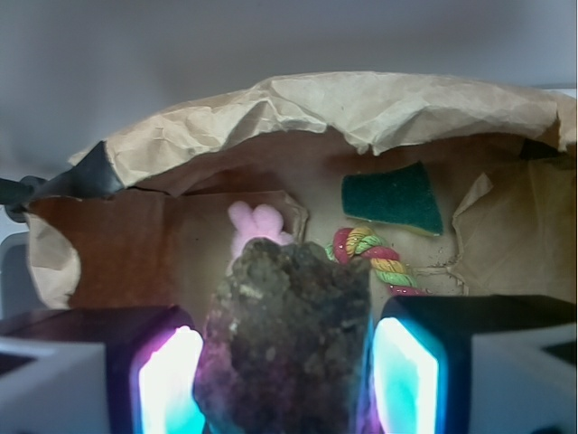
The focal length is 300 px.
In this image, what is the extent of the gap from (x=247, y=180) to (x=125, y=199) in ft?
0.274

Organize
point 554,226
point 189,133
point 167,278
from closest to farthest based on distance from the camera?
point 189,133 < point 554,226 < point 167,278

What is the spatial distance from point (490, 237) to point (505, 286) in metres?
0.032

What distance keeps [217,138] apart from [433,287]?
16.7 centimetres

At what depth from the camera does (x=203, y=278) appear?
0.224 meters

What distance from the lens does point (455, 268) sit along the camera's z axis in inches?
7.38

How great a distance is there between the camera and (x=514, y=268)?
17.7cm

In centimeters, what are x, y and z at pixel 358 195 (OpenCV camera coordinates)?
(5.1, -1.6, 18.2)

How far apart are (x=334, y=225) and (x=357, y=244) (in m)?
0.022

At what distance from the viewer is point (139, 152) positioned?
0.112m

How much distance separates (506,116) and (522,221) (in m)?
0.132

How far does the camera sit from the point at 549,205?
167 millimetres

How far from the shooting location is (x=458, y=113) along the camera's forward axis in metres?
0.084

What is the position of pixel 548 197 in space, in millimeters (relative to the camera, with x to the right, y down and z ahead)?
(166, -14, 166)

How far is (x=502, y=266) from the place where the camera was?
179 mm

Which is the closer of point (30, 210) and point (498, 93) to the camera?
point (498, 93)

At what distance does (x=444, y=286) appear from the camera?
0.189 meters

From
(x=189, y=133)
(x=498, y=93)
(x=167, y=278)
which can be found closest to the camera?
(x=498, y=93)

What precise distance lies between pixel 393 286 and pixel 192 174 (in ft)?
0.495

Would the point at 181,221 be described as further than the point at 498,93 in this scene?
Yes

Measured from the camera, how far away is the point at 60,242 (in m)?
0.118

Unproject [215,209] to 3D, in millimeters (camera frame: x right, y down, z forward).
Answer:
(-46, -9, 231)

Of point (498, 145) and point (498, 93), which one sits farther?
point (498, 145)
